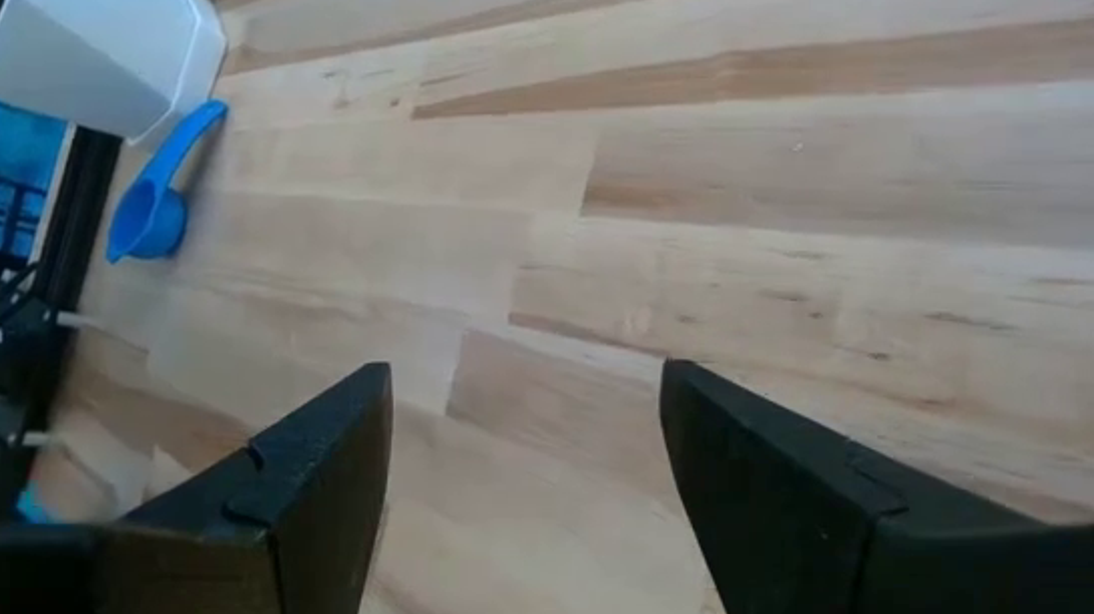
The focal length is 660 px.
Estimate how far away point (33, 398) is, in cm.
57.2
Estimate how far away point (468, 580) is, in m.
0.251
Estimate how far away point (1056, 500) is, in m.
0.149
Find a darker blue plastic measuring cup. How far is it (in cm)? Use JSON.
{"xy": [161, 189], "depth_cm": 46.2}
